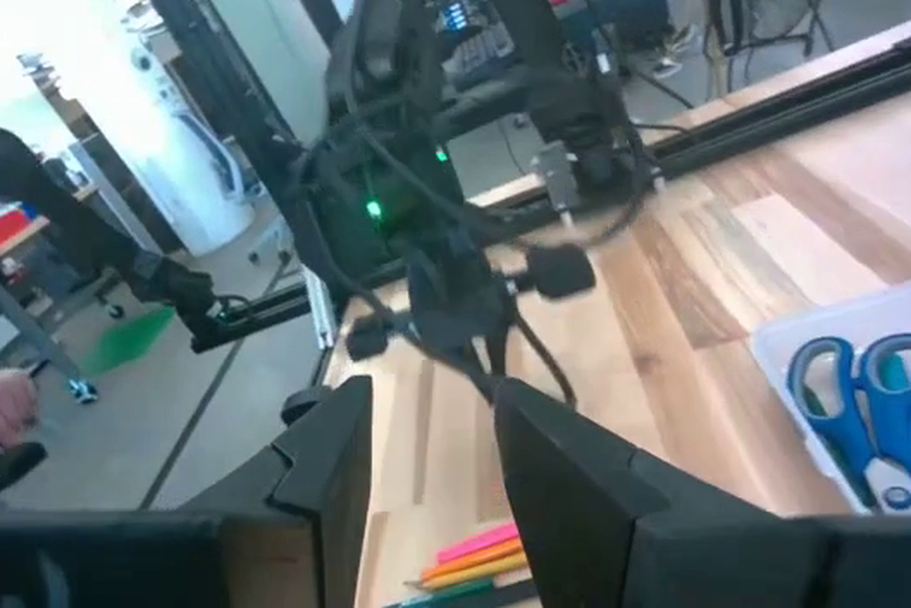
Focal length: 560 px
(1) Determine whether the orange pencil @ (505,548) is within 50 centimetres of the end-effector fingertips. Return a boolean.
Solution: true
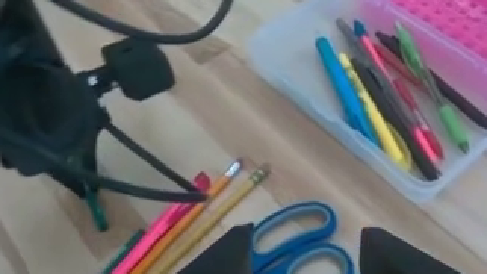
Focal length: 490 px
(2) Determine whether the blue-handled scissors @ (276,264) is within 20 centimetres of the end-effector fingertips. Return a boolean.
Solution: false
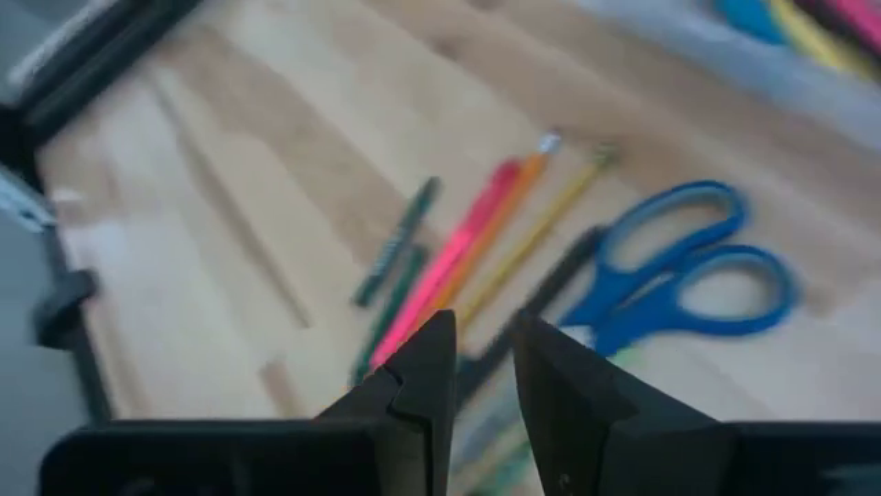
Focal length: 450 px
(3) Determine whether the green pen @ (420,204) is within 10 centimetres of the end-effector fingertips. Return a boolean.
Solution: false
